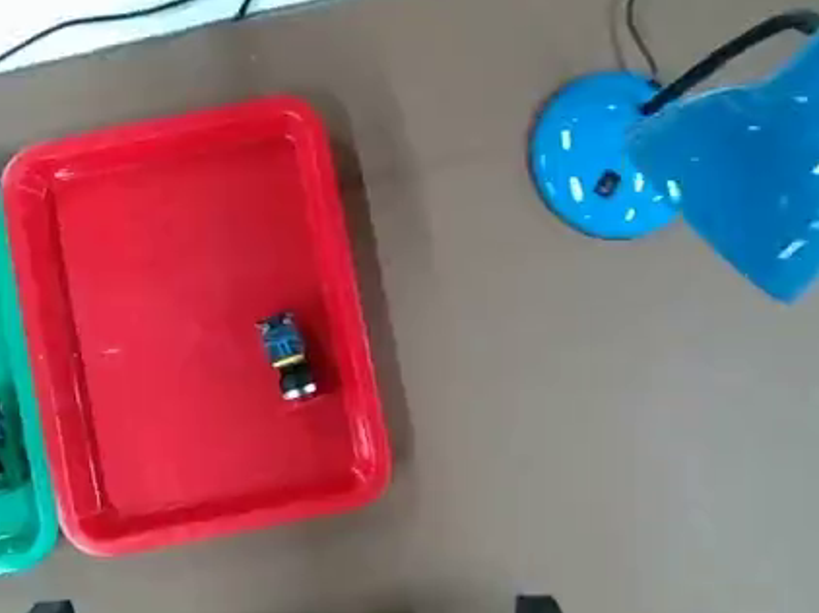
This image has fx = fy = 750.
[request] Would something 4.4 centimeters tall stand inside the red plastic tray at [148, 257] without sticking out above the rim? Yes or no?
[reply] No.
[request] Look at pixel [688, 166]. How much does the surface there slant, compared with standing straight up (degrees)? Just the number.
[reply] 72
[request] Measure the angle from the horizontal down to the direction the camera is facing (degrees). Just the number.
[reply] 83
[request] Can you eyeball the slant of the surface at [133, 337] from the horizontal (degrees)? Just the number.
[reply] 0
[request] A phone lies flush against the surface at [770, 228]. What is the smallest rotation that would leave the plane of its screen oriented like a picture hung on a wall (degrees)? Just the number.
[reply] 84
